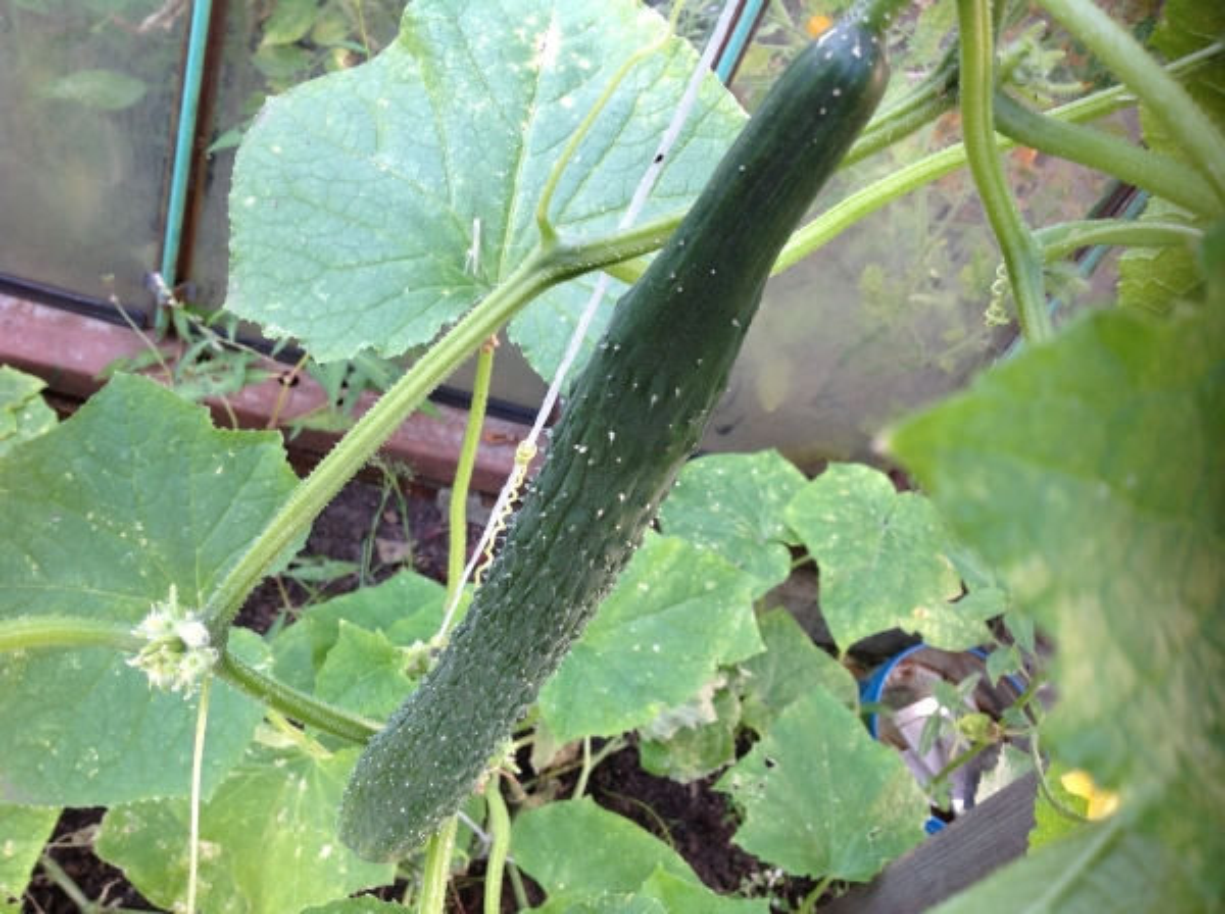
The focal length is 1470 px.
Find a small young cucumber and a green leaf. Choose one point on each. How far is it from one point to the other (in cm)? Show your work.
Small young cucumber: pixel (615, 449), depth ≈ 37.8 cm
Green leaf: pixel (652, 641), depth ≈ 64.1 cm
Difference in the image plane ≈ 8.4 cm
Depth difference = 64.1 − 37.8 = 26.3 cm
Distance = √(difference in the image plane² + depth difference²) = √(8.4² + 26.3²) = 27.6 cm
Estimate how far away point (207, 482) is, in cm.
51.1
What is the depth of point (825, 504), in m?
0.837
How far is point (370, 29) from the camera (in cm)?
80.7
